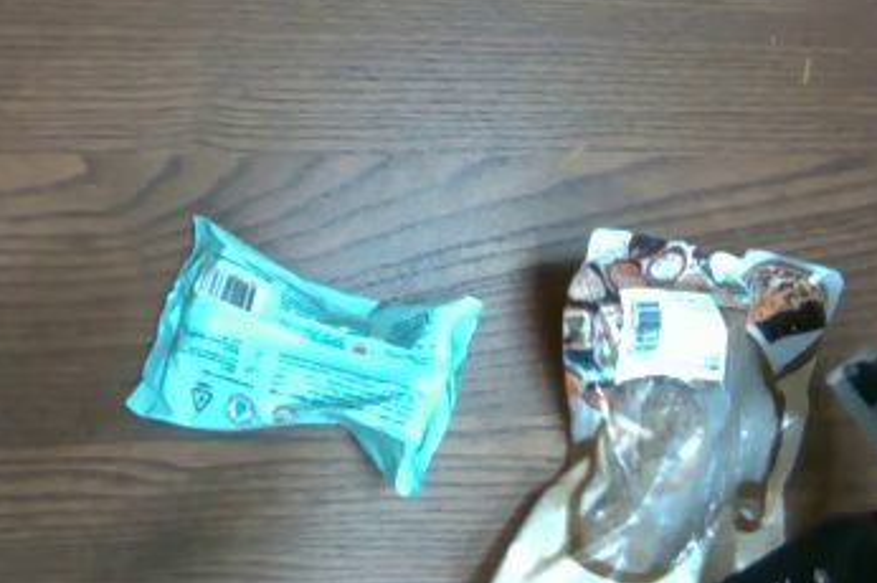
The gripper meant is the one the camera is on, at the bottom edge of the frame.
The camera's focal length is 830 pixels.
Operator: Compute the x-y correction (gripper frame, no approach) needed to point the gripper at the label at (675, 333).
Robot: Move the gripper 0.126 m to the right and 0.104 m down.
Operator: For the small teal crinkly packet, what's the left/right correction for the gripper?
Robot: Maybe 0.040 m to the left.
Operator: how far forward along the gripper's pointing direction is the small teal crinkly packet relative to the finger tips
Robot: The small teal crinkly packet: 0.211 m.
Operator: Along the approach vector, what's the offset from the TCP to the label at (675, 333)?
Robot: About 0.239 m.
